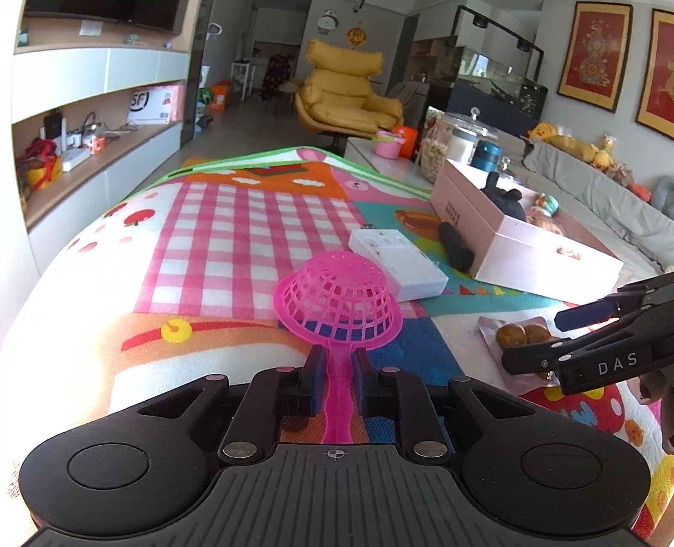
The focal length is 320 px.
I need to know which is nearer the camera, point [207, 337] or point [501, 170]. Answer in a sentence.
In this photo, of point [207, 337] and point [501, 170], the one closer to the camera is point [207, 337].
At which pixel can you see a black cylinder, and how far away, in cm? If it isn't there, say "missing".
[455, 250], 28.6 cm
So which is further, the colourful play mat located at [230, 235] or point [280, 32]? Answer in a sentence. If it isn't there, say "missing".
Between the colourful play mat located at [230, 235] and point [280, 32], the object deeper in the scene is point [280, 32].
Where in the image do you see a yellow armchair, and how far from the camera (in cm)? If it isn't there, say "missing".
[347, 93], 226.7 cm
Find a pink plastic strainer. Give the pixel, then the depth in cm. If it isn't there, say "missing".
[338, 302], 16.1 cm
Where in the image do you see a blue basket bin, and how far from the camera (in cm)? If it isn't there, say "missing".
missing
